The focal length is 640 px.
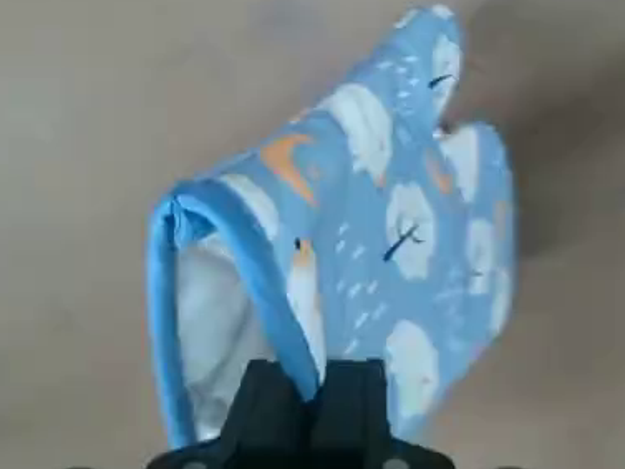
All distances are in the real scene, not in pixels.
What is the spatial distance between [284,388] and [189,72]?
0.366 metres

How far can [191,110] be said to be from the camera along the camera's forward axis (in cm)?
47.0

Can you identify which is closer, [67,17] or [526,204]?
[526,204]

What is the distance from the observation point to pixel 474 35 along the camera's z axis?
0.389m

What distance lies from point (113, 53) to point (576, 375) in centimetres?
42.0

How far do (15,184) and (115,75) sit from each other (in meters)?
0.147

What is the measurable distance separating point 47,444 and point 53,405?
0.205 ft

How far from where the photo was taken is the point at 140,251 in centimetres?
54.6

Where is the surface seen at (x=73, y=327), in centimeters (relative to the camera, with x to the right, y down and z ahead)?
(-21.7, 8.4, 60.9)

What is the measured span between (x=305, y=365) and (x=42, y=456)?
677mm

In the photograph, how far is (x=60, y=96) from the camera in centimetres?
49.7

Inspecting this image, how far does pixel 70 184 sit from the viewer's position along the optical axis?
534 mm

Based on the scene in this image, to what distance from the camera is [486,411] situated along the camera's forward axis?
522 mm

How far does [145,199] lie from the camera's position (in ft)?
1.702

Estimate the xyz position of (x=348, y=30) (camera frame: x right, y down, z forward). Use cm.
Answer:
(2.4, -13.3, 41.0)

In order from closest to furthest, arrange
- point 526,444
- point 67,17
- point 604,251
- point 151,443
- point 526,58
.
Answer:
1. point 526,58
2. point 604,251
3. point 67,17
4. point 526,444
5. point 151,443

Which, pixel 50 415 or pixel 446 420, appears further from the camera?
pixel 50 415

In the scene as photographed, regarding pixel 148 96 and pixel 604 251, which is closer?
pixel 604 251

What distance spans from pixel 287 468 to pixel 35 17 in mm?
455

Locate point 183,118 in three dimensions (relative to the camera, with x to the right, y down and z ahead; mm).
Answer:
(-94, -86, 475)

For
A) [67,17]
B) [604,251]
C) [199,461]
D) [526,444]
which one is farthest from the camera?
[526,444]

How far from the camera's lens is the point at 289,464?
114 mm

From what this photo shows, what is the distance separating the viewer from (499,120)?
0.409 m
